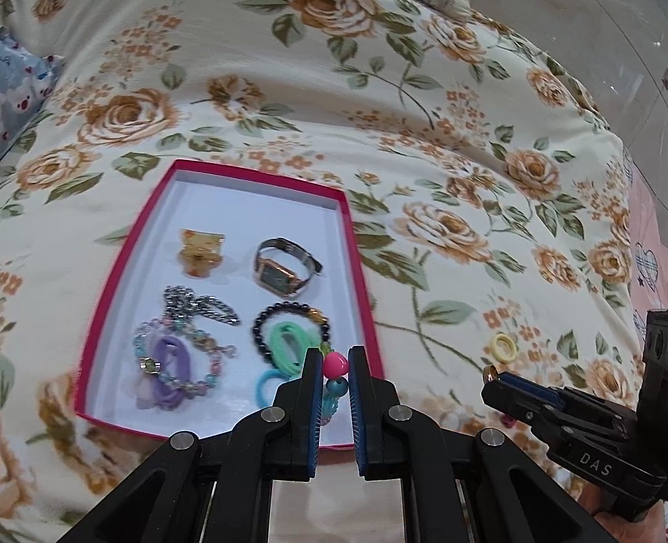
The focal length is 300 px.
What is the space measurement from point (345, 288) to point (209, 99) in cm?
39.7

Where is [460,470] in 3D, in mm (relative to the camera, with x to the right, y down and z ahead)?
(33, 51, 60)

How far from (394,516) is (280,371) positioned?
138 mm

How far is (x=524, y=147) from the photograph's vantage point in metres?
0.570

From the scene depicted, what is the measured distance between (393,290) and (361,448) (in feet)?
0.821

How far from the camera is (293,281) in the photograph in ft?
0.827

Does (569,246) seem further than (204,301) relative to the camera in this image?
Yes

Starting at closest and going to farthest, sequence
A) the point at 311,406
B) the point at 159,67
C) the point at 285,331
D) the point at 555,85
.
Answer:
the point at 311,406, the point at 285,331, the point at 159,67, the point at 555,85

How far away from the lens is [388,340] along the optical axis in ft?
0.868

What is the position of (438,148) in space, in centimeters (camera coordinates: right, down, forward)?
(21.5, -25.4, 55.4)

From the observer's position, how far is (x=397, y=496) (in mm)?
166

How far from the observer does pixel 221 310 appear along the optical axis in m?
0.231

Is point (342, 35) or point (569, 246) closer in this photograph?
point (342, 35)

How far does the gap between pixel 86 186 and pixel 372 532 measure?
18.82 inches

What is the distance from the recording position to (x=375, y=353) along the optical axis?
227 mm

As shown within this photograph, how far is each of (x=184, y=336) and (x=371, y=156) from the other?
39.3 centimetres

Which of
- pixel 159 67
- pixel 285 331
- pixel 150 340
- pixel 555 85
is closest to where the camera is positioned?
pixel 150 340

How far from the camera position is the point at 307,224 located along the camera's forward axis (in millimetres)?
337

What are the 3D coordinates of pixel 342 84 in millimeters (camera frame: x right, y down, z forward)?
(15, -334, 456)

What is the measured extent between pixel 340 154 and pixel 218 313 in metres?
0.328

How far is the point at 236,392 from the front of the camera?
0.191 m

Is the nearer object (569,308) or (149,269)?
(149,269)

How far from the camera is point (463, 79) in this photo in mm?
485
